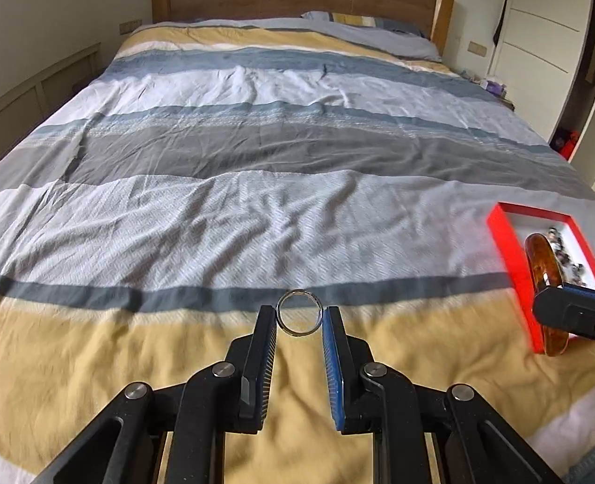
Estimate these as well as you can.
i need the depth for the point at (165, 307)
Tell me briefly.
About 23.3 cm.
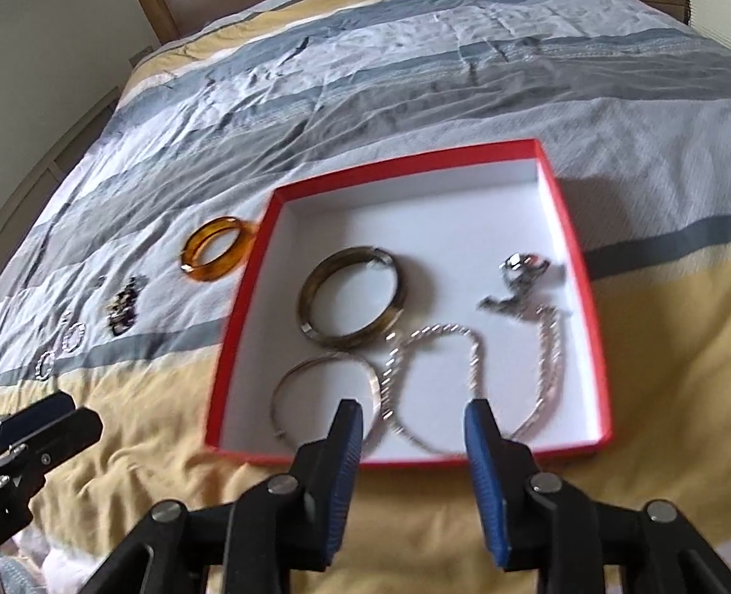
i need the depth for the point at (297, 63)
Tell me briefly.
About 70.7 cm.
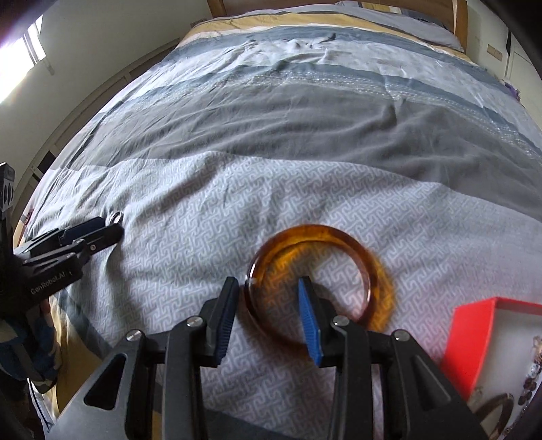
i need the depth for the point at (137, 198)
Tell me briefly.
About 17.3 cm.
